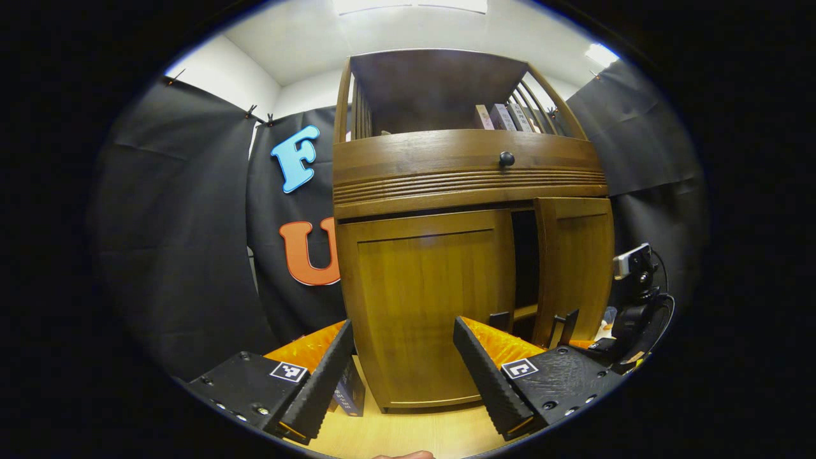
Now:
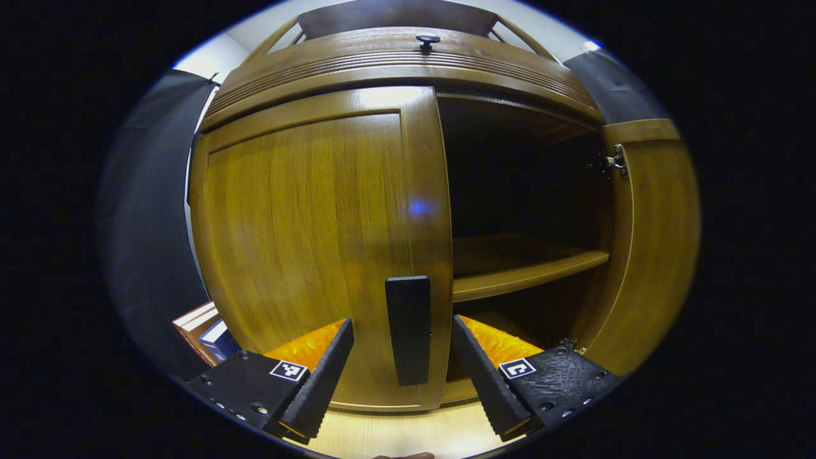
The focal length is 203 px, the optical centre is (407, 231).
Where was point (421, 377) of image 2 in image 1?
hidden
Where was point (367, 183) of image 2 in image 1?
[477, 271]
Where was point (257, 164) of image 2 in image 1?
[409, 258]
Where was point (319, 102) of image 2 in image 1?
[447, 220]
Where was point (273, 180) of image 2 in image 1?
[423, 269]
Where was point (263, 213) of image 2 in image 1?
[415, 287]
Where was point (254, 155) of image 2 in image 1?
[405, 251]
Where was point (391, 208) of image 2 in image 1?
[488, 283]
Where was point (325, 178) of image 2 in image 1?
[456, 269]
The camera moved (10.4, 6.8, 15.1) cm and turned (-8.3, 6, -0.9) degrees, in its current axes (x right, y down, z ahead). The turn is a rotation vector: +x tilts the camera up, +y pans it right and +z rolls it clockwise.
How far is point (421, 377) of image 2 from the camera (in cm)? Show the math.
Match in image 1: hidden, so can't triangulate
Estimated depth ≈ 15.1 cm
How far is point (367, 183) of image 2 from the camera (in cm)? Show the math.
Match in image 1: (477, 271)
Lens distortion: too large to triangulate
Estimated depth ≈ 15.1 cm
